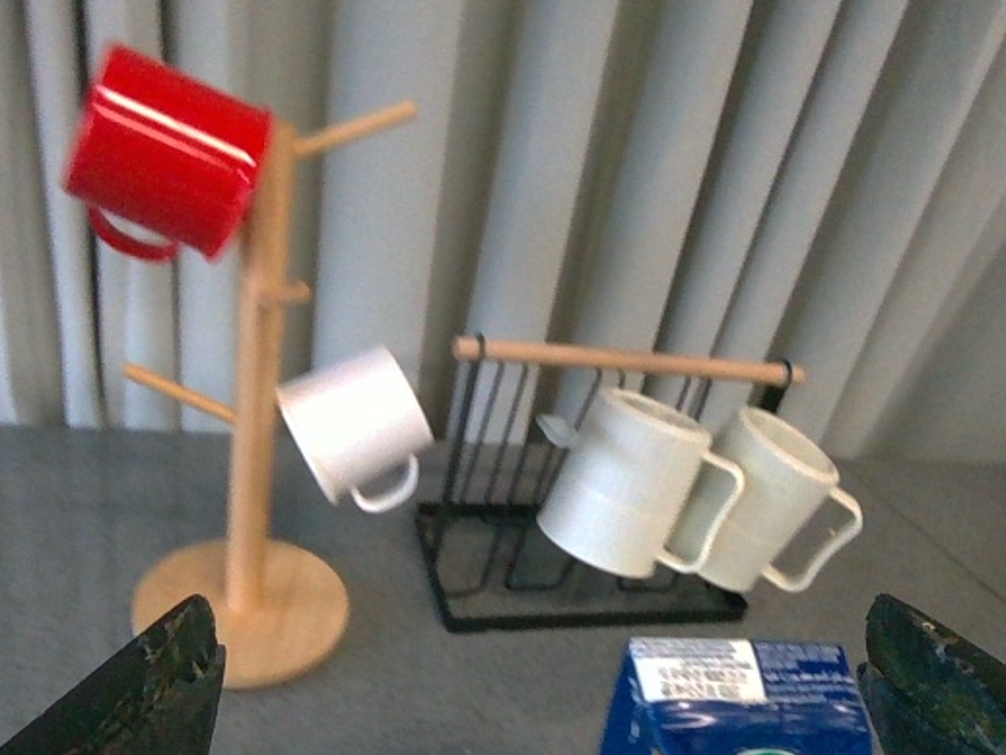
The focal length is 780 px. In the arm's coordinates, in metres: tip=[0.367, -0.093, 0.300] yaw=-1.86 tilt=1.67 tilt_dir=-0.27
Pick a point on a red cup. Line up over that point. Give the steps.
Red cup: at (167, 156)
Going straight down, the gripper lands: below the image
Error right in the image ~ -0.128 m
Error up in the image ~ 0.236 m
Image right, in the arm's axes = (cos(yaw), sin(yaw)) = (cos(-1.86), sin(-1.86)) = (-0.285, -0.958)
Image up, in the arm's axes = (-sin(yaw), cos(yaw)) = (0.958, -0.285)
Move = error right * image right + error up * image up = -0.128 * (-0.285, -0.958) + 0.236 * (0.958, -0.285) = (0.263, 0.055) m
Goal = tip + move = (0.367, -0.093) + (0.263, 0.055) = (0.630, -0.038) m
Distance to move = sqrt(0.263**2 + 0.055**2) = 0.269 m
Lined up before the move (within 0.02 m)? 0.269 >= 0.02, so no
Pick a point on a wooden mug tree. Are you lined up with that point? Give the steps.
Wooden mug tree: at (278, 602)
Going straight down, the gripper lands: below the image
Error right in the image ~ -0.075 m
Error up in the image ~ 0.302 m
Image right, in the arm's axes = (cos(yaw), sin(yaw)) = (cos(-1.86), sin(-1.86)) = (-0.285, -0.958)
Image up, in the arm's axes = (-sin(yaw), cos(yaw)) = (0.958, -0.285)
Move = error right * image right + error up * image up = -0.075 * (-0.285, -0.958) + 0.302 * (0.958, -0.285) = (0.311, -0.014) m
Goal = tip + move = (0.367, -0.093) + (0.311, -0.014) = (0.678, -0.107) m
Distance to move = sqrt(0.311**2 + (-0.014)**2) = 0.311 m
Lined up (within 0.02 m)? 0.311 >= 0.02, so no
